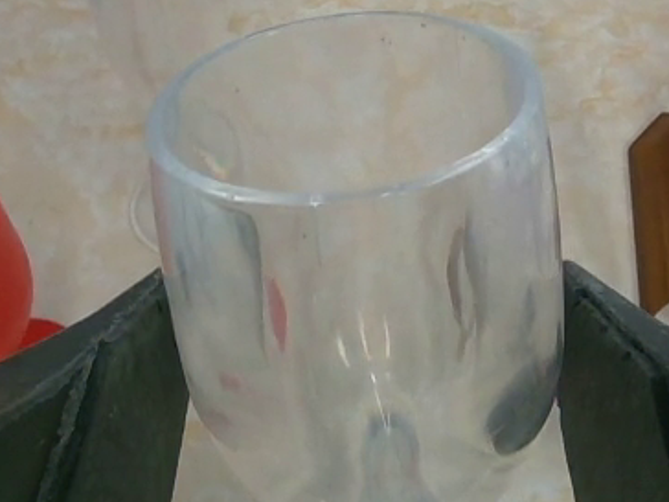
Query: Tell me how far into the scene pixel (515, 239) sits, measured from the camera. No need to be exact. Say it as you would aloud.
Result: four inches
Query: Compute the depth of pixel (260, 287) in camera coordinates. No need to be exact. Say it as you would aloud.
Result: four inches
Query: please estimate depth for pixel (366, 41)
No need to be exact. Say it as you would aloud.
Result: six inches
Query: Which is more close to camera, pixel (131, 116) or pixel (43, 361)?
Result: pixel (43, 361)
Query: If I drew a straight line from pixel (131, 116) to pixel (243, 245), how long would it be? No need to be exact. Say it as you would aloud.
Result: sixteen inches
